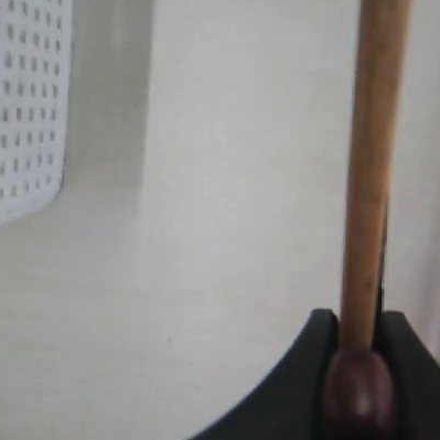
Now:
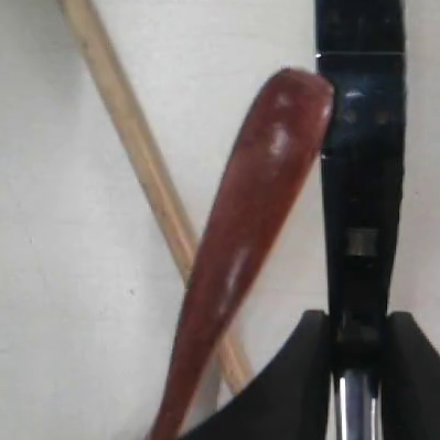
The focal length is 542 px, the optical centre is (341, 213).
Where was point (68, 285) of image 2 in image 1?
[136, 335]
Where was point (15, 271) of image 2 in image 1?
[104, 326]
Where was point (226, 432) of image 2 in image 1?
on the gripper
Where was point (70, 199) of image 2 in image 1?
[138, 278]
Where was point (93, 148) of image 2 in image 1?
[153, 246]
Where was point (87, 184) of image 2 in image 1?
[149, 269]
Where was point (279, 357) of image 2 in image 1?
on the gripper
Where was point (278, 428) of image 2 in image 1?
on the gripper
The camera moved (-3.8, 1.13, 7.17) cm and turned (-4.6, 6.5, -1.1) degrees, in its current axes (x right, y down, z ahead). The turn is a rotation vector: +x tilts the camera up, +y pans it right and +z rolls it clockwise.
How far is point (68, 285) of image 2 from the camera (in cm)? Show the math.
Same point in image 1: (136, 335)
Lens distortion: small
Corrected for the turn = (136, 335) rotated by (4.6, -6.5, 1.1) degrees = (64, 290)
Parallax in y = 290 − 285 = 5 px, too small to triangulate
Depth by eye ≈ 15.7 cm
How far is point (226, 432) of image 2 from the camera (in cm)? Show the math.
Same point in image 1: it moves with the camera, so can't triangulate
Depth by eye ≈ 6.8 cm
